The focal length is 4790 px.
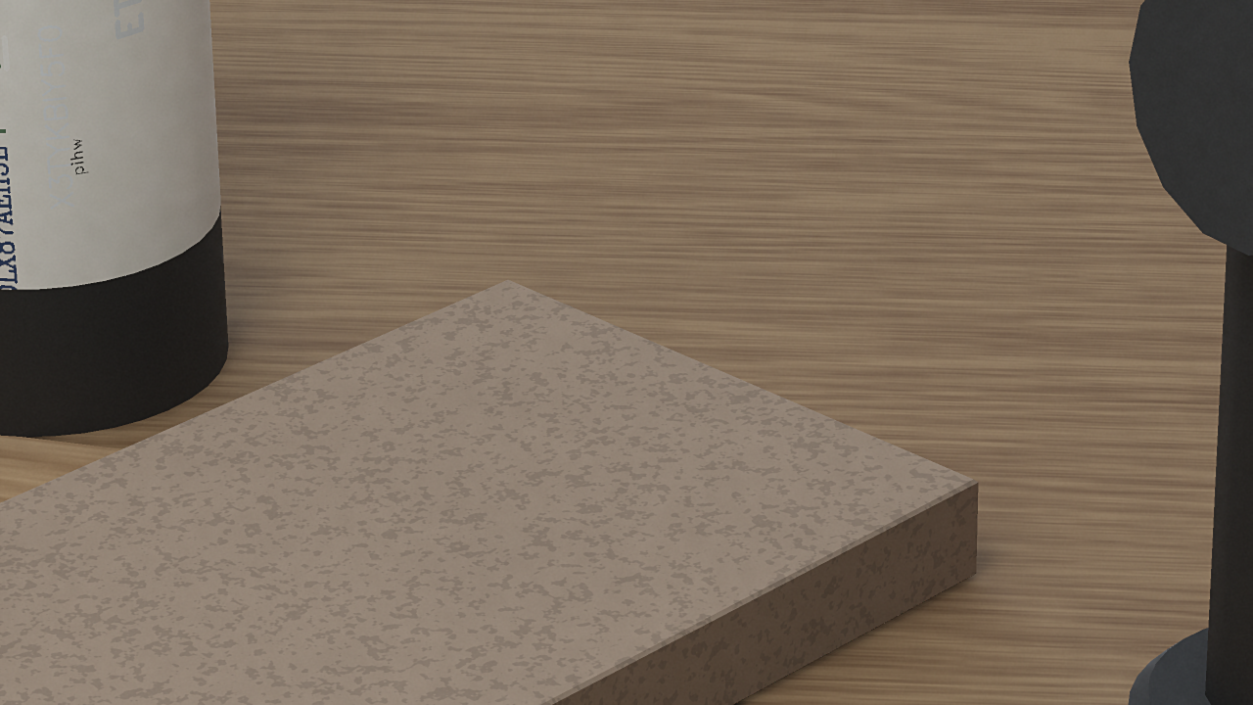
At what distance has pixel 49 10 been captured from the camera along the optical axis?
112.2 centimetres

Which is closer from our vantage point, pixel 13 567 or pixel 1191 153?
pixel 1191 153

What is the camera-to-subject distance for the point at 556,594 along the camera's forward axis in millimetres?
1046

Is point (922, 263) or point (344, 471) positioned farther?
point (922, 263)

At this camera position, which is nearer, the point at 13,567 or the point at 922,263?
the point at 13,567

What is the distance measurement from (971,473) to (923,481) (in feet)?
0.196

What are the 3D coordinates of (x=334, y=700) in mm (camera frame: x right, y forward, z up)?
(-61, 1007, -73)

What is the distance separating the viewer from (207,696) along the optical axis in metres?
1.009

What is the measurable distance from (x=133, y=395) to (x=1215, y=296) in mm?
280

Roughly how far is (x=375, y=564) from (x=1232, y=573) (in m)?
0.203

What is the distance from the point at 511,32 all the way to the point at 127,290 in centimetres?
26.2

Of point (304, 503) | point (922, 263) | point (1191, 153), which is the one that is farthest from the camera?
point (922, 263)

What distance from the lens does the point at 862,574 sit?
107.1 centimetres

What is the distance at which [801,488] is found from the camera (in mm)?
1089

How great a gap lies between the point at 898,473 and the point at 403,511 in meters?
0.113

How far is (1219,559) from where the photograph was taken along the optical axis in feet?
3.172

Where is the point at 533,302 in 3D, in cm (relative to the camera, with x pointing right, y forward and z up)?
(-2.3, 117.6, 1.2)

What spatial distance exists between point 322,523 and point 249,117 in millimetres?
289

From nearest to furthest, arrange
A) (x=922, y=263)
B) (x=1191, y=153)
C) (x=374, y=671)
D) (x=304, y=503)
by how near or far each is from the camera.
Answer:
(x=1191, y=153), (x=374, y=671), (x=304, y=503), (x=922, y=263)

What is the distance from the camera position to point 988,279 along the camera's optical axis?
1.244 meters

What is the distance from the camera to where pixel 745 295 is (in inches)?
48.71

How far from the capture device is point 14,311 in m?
1.156

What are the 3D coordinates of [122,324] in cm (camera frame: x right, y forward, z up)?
(-12.2, 116.4, 0.7)
